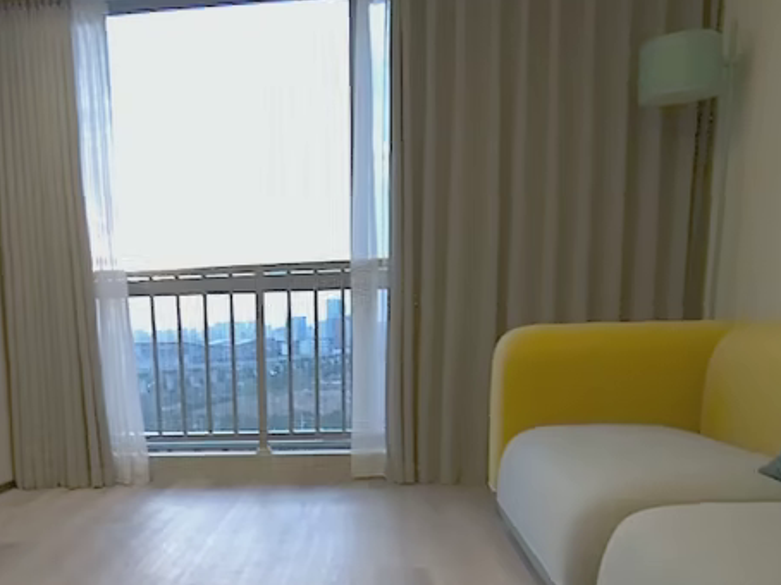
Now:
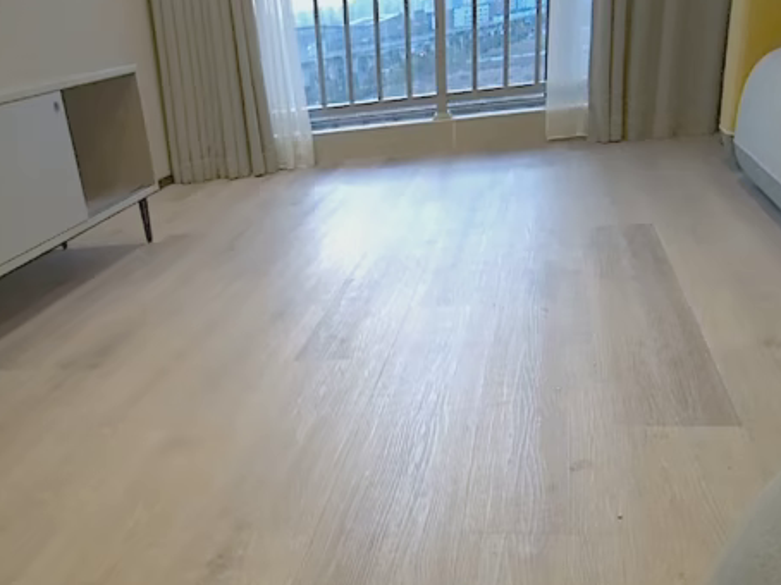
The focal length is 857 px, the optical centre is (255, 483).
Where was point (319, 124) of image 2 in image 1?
[154, 448]
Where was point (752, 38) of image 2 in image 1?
[506, 421]
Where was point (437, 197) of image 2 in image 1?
[251, 527]
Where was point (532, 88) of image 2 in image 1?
[340, 435]
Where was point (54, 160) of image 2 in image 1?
out of view
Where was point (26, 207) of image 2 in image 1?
out of view
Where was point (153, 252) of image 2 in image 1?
out of view
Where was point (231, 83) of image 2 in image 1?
[73, 408]
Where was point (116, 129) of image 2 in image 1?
out of view
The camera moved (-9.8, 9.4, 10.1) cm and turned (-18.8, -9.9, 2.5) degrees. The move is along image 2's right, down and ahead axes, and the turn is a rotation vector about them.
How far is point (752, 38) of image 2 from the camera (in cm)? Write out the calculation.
In image 1: (506, 421)
Lens distortion: too large to triangulate
Estimated depth ≈ 232.0 cm
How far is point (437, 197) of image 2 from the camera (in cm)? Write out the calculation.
In image 1: (251, 527)
Lens distortion: small
Corrected for the turn = (251, 527) rotated by (18.8, 9.9, -2.5) degrees = (400, 234)
Parallax in x = 400 - 437 = -37 px
Pixels from centre = 400 - 255 = 145 px
Depth = (focal length * move right - pixels from centre * move ahead) / parallax = (857 * (-9.8) - 145 * 10.1) / (-37) = (-8398.6 - 1464.5) / (-37) = -9863.1 / (-37) = 266.6 cm
